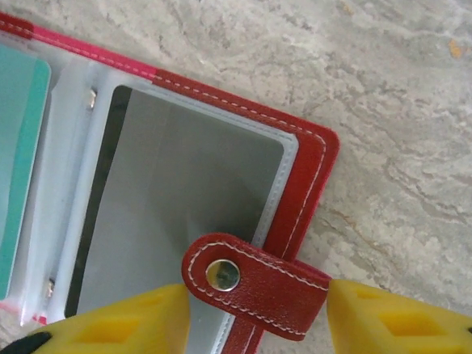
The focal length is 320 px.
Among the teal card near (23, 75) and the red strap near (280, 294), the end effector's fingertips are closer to the red strap.
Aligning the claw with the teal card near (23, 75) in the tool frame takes 74mm to the left and 59mm up.
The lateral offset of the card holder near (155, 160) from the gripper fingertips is 33mm to the left.
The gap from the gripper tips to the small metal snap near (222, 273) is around 13mm.
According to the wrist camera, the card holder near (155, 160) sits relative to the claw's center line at 34mm up.
